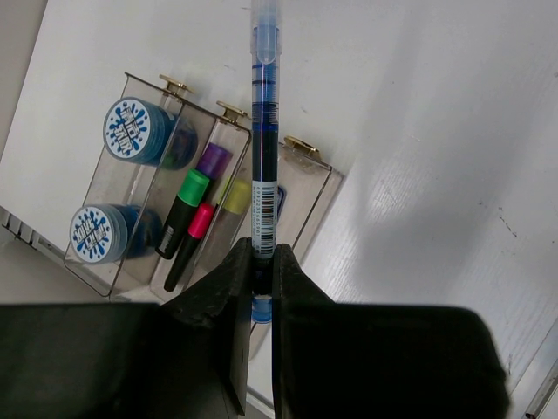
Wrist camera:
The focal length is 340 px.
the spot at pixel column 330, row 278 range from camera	33.8 centimetres
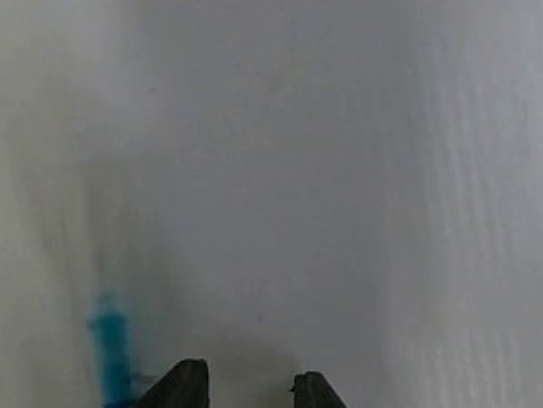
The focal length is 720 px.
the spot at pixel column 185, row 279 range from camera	15.0 centimetres
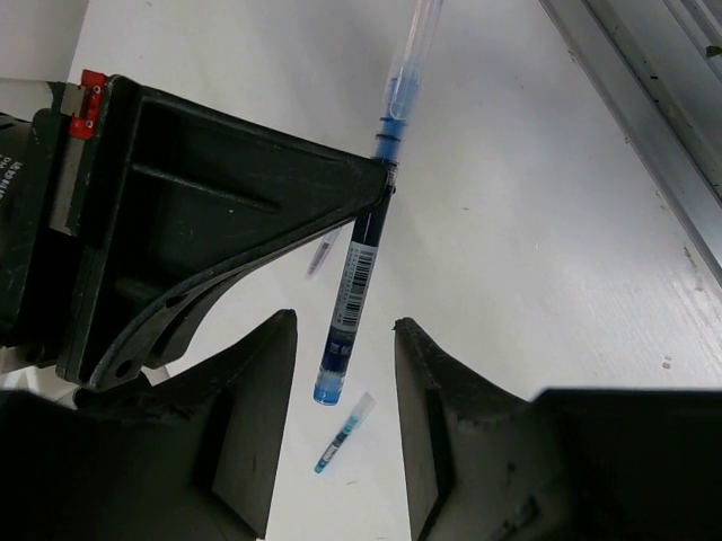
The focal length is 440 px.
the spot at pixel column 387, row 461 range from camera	43.5 centimetres
